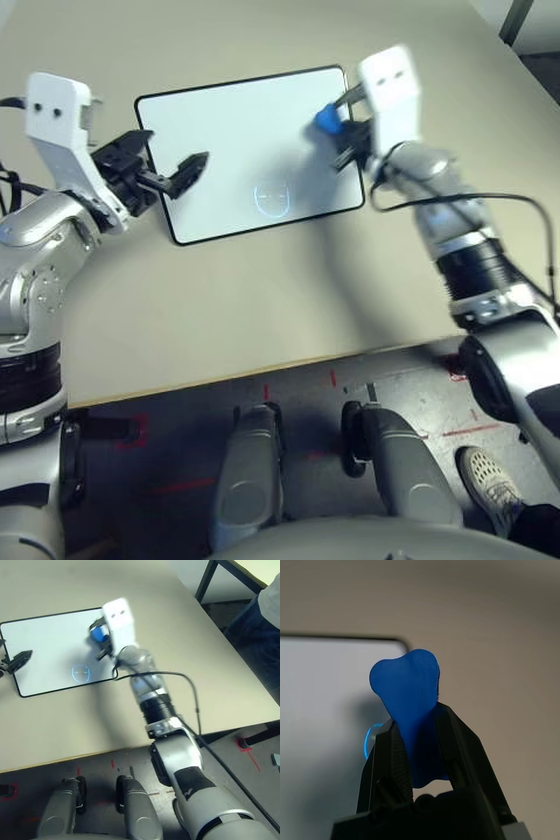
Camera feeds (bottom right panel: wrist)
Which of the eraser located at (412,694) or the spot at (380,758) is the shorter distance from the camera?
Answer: the spot at (380,758)
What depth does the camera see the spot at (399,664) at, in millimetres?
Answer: 134 millimeters
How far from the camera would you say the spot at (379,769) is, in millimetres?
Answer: 97 millimeters
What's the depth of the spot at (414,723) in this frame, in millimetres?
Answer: 135 millimeters
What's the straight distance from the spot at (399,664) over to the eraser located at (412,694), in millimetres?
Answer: 20 millimeters
